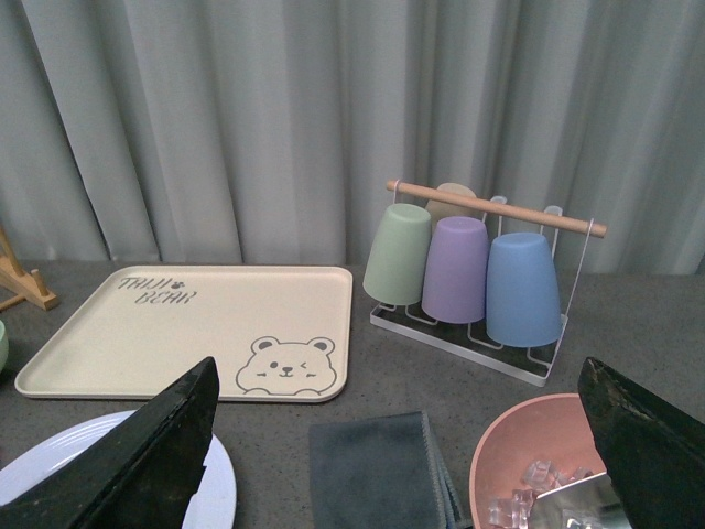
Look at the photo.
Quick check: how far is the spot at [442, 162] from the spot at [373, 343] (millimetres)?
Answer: about 304 millimetres
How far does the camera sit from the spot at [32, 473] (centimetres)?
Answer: about 38.0 centimetres
